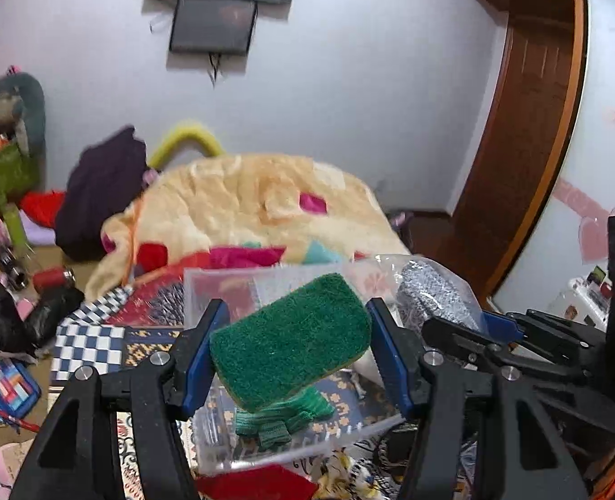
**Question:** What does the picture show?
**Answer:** A black and blue gripper holds a green scouring pad above a clear plastic box in a cluttered room with patterned fabrics and a brown door.

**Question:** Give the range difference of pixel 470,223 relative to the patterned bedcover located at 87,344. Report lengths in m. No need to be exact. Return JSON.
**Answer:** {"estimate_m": 1.9}

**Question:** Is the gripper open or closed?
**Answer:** Closed around an object

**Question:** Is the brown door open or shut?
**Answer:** Open

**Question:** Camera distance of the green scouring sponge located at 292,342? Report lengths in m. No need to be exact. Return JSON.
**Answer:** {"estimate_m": 0.1}

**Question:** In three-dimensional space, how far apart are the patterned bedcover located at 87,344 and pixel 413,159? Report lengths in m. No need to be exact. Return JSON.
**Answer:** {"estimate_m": 2.1}

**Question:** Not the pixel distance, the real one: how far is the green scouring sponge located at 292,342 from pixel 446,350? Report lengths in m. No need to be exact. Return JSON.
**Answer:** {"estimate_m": 0.1}

